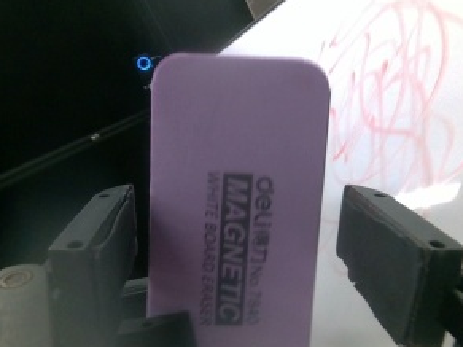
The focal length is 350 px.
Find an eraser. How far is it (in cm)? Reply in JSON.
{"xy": [241, 107], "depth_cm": 9.0}
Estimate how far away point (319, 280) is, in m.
0.187
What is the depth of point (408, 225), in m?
0.073
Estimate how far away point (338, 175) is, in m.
0.192
